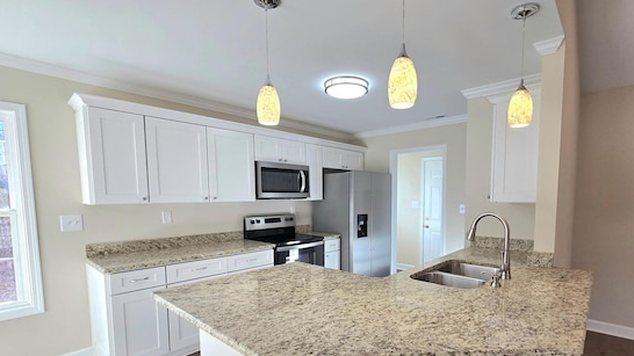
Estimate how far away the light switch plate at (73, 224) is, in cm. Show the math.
Opposite edges: (60, 223), (83, 223)
Actual span ≈ 19.0 cm
Apparent span = 83 − 60 = 23 px
Focal length ≈ 320 px
Distance from the camera = focal length × actual span ÷ apparent span = 320 × 19.0 ÷ 23 = 264.3 cm
